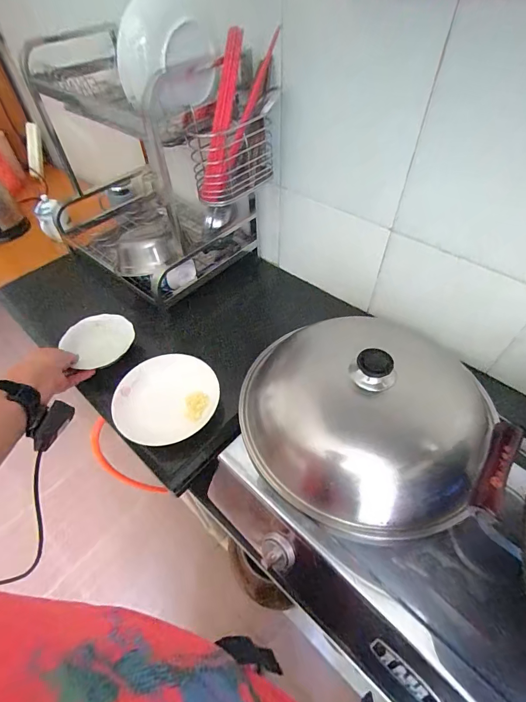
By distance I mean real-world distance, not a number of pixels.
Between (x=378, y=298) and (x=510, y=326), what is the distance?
24.7 centimetres

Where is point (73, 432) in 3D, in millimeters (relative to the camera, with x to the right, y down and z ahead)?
(-643, 277, 1178)

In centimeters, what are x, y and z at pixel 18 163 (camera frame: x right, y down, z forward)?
(-91.4, -70.1, 129.9)

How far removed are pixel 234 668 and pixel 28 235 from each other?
1.205 m

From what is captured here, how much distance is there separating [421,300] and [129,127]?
0.600m

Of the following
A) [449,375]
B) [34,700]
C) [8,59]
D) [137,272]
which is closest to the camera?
[34,700]

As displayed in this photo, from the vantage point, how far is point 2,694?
17.2cm

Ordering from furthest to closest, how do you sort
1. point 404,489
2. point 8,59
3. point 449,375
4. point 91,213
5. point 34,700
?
point 8,59
point 91,213
point 449,375
point 404,489
point 34,700

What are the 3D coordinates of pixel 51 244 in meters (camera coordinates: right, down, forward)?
(-0.664, -0.334, 1.093)

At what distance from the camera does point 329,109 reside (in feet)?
2.063

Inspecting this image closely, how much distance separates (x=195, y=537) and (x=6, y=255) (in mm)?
1117

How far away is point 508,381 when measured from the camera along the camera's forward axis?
592 millimetres

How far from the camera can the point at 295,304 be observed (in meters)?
0.838

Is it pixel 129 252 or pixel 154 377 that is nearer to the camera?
pixel 154 377

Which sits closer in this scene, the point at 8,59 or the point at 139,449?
the point at 139,449

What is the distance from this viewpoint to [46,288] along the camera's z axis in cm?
92.3

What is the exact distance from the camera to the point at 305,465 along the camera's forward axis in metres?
0.547

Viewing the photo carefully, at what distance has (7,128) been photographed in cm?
130.7

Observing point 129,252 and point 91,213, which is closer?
point 129,252

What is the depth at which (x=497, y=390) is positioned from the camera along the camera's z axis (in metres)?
0.606

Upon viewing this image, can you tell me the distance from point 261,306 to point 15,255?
0.868 meters

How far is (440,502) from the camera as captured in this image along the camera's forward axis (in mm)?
461

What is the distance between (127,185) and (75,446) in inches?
33.90
